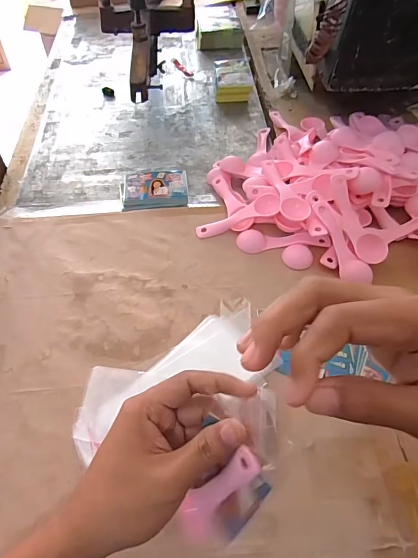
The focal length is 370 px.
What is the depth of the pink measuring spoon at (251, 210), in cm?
47.4
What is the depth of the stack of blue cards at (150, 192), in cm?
54.0
